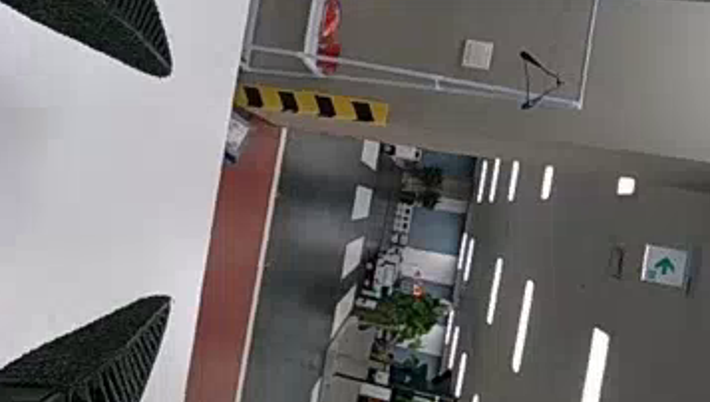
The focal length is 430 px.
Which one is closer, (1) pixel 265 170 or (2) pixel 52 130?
(2) pixel 52 130

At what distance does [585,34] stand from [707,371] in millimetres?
1948

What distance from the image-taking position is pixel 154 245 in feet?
1.268

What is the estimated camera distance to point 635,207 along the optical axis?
346.5cm

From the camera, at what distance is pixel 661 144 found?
5.930 ft

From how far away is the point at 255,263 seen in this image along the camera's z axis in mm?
3008

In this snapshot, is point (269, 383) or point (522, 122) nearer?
point (522, 122)

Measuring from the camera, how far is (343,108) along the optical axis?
2.051 meters

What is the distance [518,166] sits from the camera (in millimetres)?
8016

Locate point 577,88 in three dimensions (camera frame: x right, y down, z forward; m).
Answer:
(0.958, -0.485, 1.856)

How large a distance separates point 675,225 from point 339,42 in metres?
2.523

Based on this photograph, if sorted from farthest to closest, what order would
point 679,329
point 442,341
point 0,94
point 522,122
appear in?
point 442,341
point 679,329
point 522,122
point 0,94

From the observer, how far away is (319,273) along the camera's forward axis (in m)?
4.959

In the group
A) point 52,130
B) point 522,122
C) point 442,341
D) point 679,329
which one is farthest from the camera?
point 442,341

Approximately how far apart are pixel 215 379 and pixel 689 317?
2889mm

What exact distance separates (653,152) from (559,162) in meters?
0.579

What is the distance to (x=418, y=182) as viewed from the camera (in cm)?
1400.5

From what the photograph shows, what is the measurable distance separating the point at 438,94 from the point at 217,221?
4.415ft

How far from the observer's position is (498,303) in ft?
25.537

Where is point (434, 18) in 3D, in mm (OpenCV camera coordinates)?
(368, -845, 1972)

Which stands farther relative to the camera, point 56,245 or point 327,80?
point 327,80

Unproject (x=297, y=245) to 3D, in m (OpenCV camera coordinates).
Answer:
(-0.525, 0.402, 3.911)

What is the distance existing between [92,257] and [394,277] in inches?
369.84
